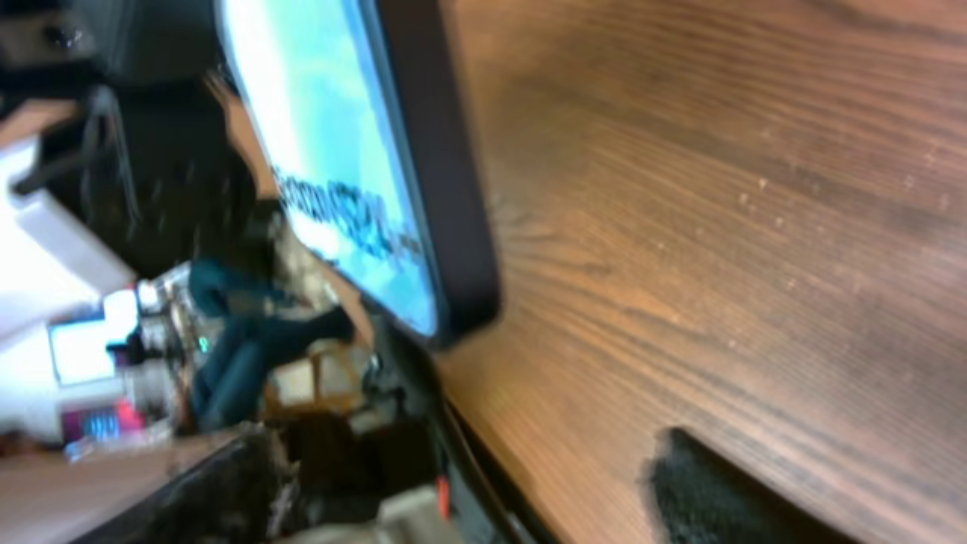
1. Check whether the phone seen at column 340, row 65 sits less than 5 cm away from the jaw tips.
Nope
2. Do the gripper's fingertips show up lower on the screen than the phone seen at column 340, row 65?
Yep
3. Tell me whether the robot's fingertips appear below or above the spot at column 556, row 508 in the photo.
Above
